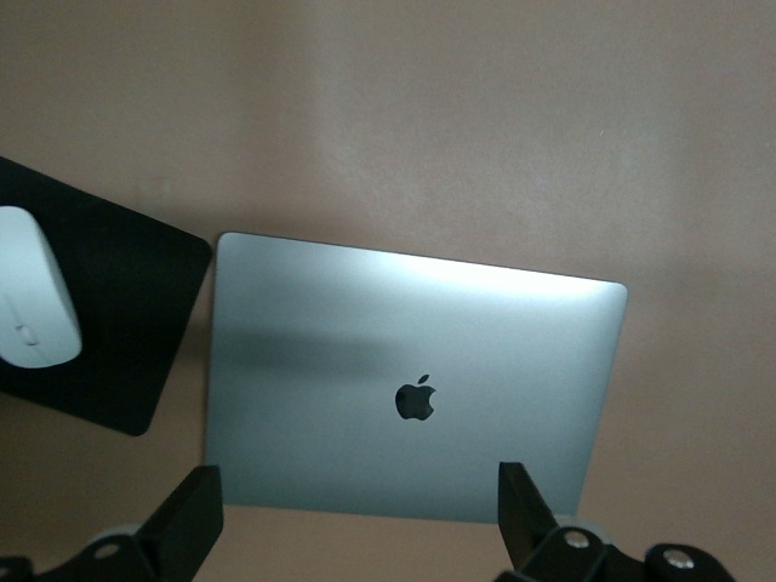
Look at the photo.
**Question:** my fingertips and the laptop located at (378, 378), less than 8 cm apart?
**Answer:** No

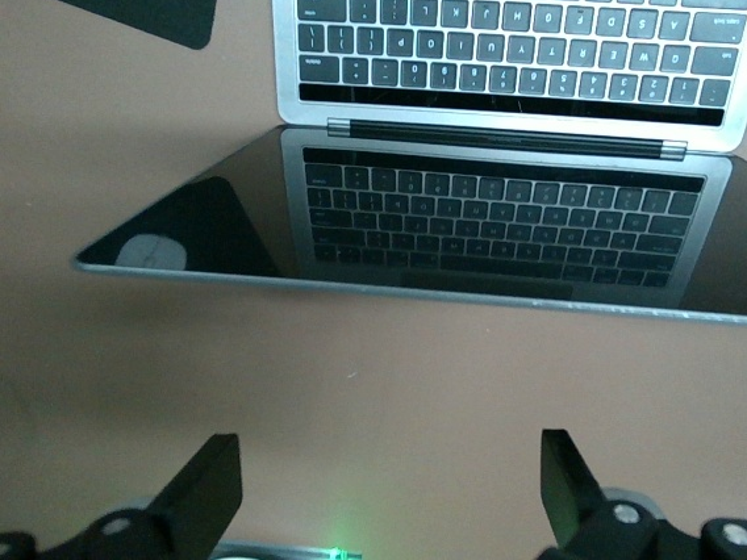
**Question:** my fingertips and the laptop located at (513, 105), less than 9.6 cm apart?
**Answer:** No

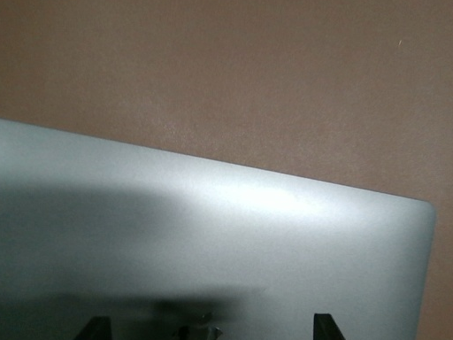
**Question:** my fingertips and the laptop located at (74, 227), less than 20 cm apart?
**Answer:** Yes

